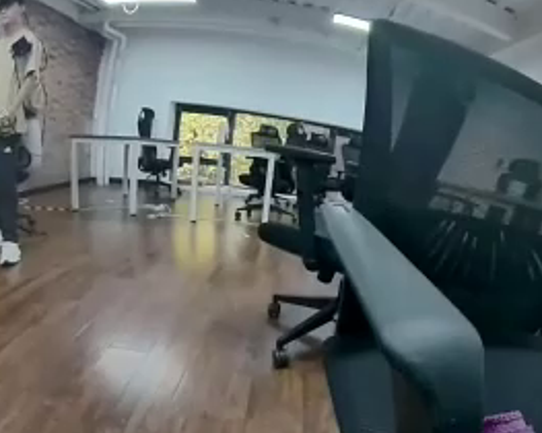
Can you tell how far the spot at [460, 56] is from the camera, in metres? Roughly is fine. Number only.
0.48

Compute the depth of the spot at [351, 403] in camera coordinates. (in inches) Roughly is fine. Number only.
12

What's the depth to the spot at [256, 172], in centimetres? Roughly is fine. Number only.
387

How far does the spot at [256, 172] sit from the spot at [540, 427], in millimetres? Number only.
3760

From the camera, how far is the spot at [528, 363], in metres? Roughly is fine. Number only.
0.35

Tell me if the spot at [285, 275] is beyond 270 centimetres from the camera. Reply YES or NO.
NO

